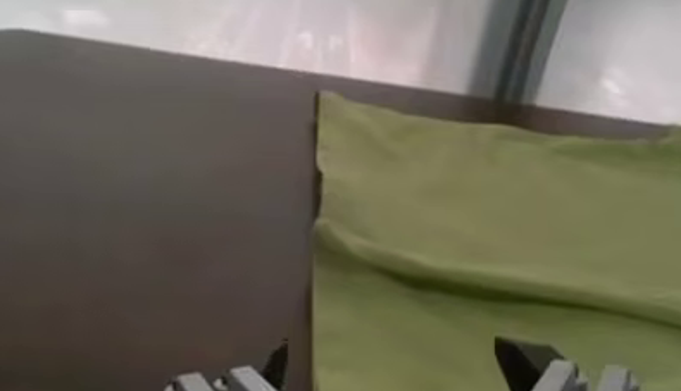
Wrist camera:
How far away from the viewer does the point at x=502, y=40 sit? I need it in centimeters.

72.1 cm.

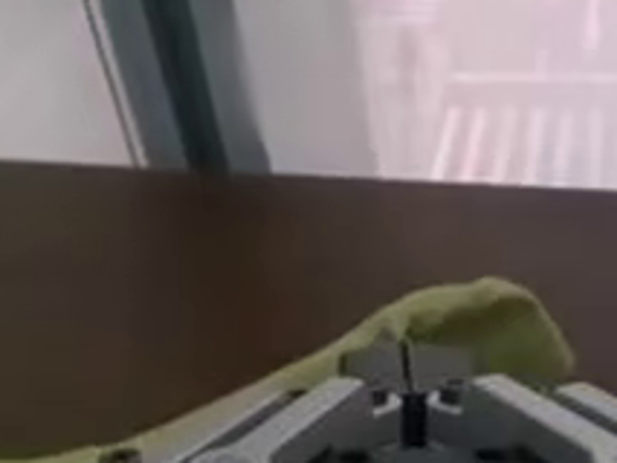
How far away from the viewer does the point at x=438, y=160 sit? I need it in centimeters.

67.1 cm.

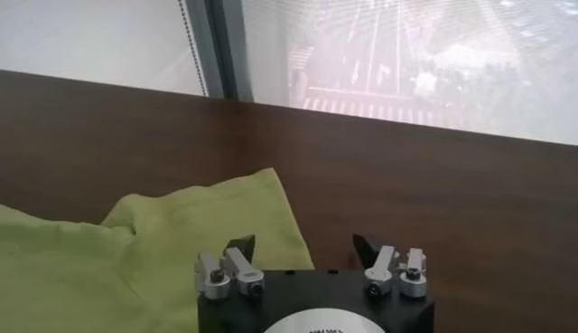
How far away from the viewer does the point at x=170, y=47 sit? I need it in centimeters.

56.7 cm.

